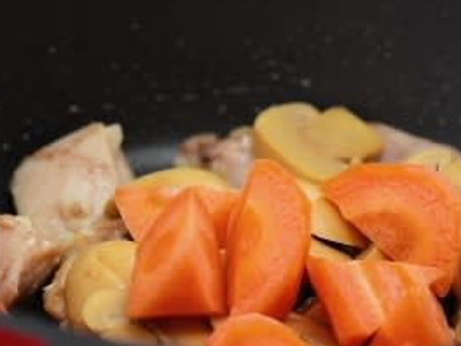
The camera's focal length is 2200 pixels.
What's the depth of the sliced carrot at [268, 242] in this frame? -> 19.1 inches.
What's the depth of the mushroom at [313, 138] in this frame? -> 22.2 inches.
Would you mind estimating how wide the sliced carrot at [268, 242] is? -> 0.7 inches.
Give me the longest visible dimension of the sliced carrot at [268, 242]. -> 1.3 inches.
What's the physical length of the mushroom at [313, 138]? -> 1.3 inches.
